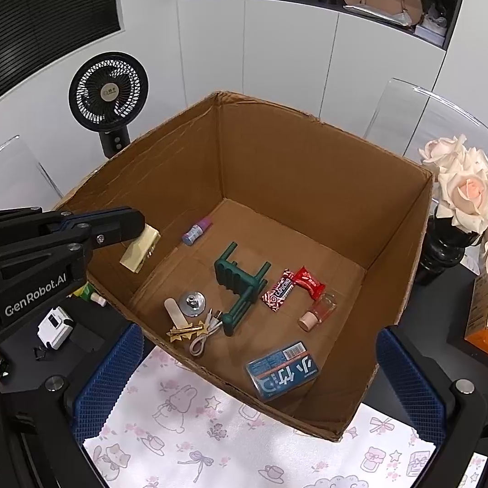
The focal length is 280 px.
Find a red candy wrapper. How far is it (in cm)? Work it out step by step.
Pixel: (307, 282)
Edges: (296, 272), (321, 293)
Size in pixels = sqrt((321 - 296)^2 + (293 - 272)^2) = 33 px
True size: about 4.8 cm
Depth = focal length * true size / size in pixels = 280 * 4.8 / 33 = 40.7 cm
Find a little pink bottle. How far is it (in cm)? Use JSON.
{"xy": [319, 312], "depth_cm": 37.6}
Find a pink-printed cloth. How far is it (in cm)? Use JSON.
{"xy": [239, 462], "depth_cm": 27.5}
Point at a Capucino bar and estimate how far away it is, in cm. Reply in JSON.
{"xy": [278, 296], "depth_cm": 39.0}
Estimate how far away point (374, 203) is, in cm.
32.4
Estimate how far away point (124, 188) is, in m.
0.285
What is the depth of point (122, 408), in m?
0.301
